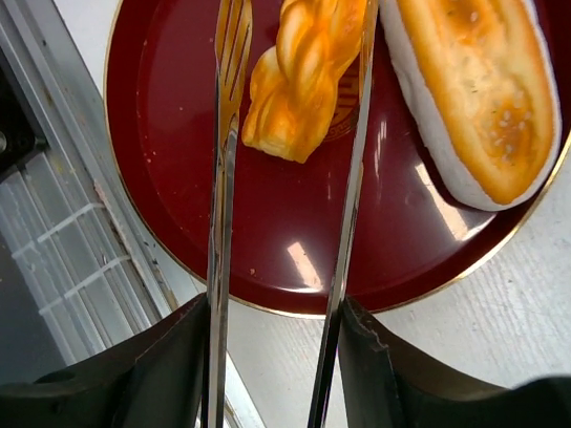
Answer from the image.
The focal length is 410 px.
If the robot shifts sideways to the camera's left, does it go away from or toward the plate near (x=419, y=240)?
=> away from
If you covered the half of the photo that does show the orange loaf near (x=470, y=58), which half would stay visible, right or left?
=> left
